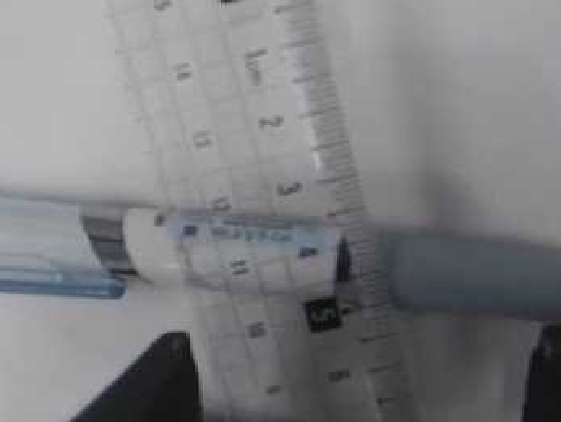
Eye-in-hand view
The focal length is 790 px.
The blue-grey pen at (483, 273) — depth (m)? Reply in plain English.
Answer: That's 0.116 meters.
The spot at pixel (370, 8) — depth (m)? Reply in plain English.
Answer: That's 0.119 meters.
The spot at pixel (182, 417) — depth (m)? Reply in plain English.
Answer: That's 0.108 meters.
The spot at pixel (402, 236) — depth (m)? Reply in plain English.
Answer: That's 0.121 meters.
